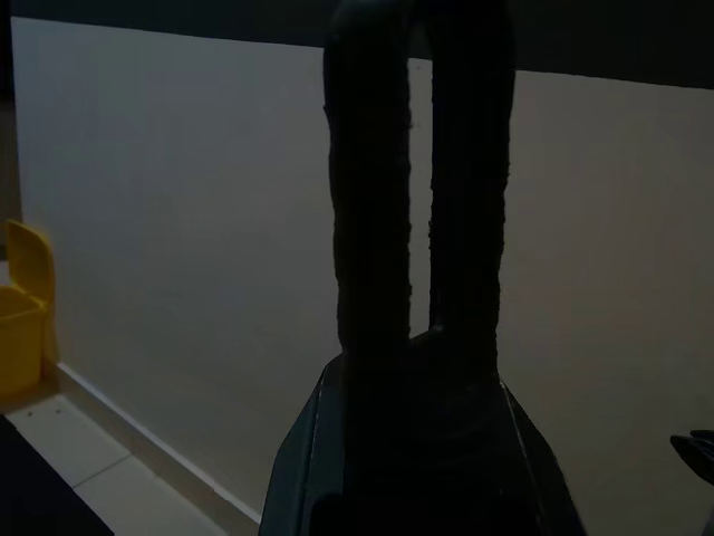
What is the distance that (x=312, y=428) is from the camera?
7.4 centimetres

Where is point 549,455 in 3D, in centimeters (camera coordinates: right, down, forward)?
(3.1, 3.1, 7.5)

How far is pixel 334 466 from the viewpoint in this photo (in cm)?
6.7

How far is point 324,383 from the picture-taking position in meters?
0.081

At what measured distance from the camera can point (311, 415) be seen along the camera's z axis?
7.7 centimetres

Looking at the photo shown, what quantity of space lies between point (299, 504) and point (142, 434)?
121.7 centimetres

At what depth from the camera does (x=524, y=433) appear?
0.074 metres

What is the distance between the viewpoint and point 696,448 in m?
0.332

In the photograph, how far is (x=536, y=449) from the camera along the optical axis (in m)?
0.074

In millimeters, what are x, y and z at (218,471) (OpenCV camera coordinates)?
(-308, 451, 985)

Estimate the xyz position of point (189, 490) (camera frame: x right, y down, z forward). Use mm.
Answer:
(-389, 516, 1030)

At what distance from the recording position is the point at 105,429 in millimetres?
1171

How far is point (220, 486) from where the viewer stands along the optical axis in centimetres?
98.6
